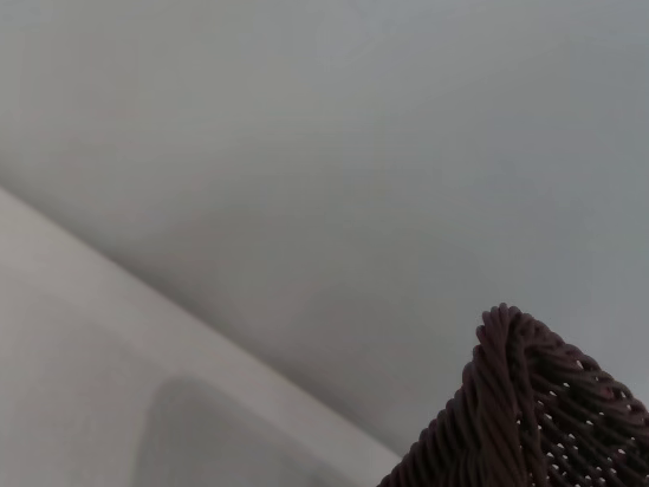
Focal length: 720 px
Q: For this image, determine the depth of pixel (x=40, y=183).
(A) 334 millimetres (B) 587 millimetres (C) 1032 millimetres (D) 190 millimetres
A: A
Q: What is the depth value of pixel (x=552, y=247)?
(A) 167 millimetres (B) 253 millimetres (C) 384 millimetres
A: C
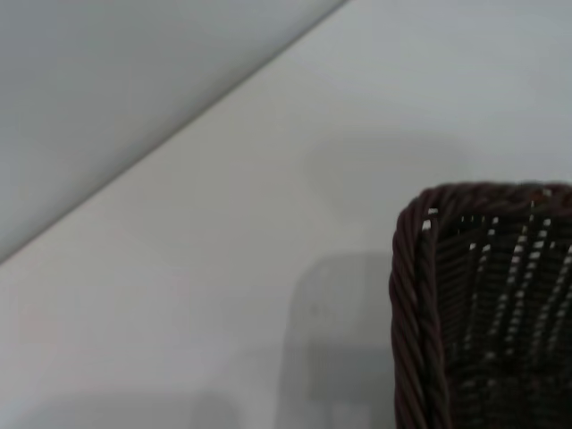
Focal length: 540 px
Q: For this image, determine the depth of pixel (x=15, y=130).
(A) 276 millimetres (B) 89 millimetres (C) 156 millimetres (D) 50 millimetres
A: A
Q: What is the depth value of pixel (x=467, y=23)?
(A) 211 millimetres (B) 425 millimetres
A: B
